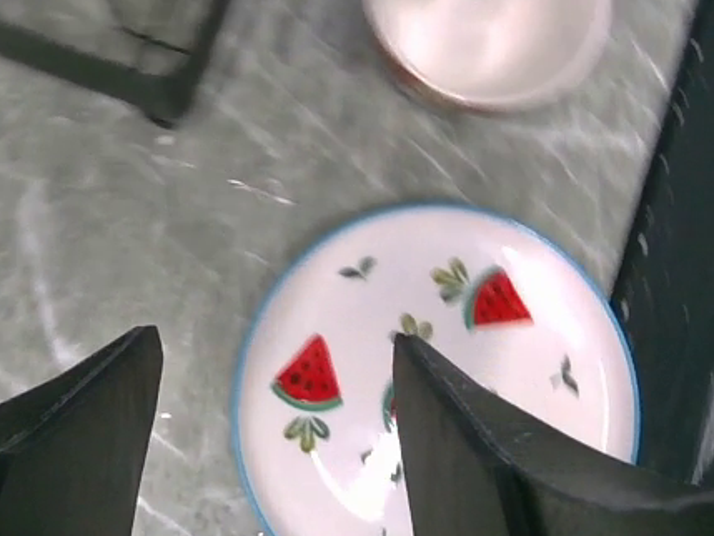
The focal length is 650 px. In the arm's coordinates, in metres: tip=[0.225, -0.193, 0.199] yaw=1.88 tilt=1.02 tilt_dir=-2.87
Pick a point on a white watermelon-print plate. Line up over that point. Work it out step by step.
White watermelon-print plate: at (461, 277)
Going straight down, the gripper lands at: (270, 353)
Error right in the picture ≈ 0.099 m
Error up in the picture ≈ 0.041 m
Picture right, in the arm's axes = (cos(yaw), sin(yaw)) = (cos(1.88), sin(1.88)) = (-0.304, 0.953)
Picture up, in the arm's axes = (-sin(yaw), cos(yaw)) = (-0.953, -0.304)
Move = error right × picture right + error up × picture up = 0.099 × (-0.304, 0.953) + 0.041 × (-0.953, -0.304) = (-0.069, 0.082) m
Goal = tip + move = (0.225, -0.193) + (-0.069, 0.082) = (0.156, -0.111) m
Length of the move = √((-0.069)² + 0.082²) = 0.107 m
Lined up before moving (within 0.02 m)? 0.107 ≥ 0.02, so no
